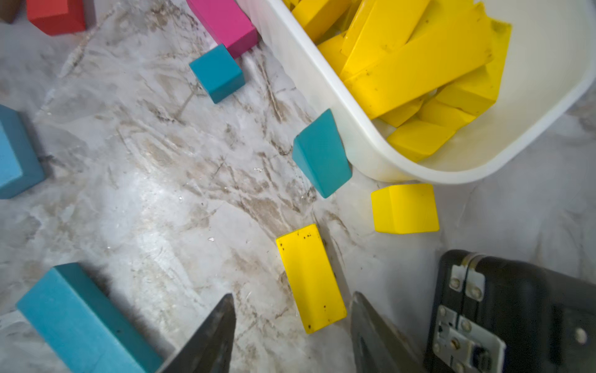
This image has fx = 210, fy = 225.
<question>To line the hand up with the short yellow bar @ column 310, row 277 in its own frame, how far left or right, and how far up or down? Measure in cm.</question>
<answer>You'd move 1.0cm to the right and 2.6cm down.</answer>
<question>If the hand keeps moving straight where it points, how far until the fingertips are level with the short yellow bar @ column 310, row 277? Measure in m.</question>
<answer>0.037m in the pointing direction.</answer>
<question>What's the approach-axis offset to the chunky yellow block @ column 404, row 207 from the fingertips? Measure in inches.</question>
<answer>Still 2.1in.</answer>
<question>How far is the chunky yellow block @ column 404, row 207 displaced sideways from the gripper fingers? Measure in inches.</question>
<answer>About 2.8in to the right, I think.</answer>
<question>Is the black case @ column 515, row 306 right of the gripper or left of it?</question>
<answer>Going by the photo, right.</answer>
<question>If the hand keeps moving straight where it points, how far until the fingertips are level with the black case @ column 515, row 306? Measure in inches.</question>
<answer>Roughly 0.2in ahead of the tips.</answer>
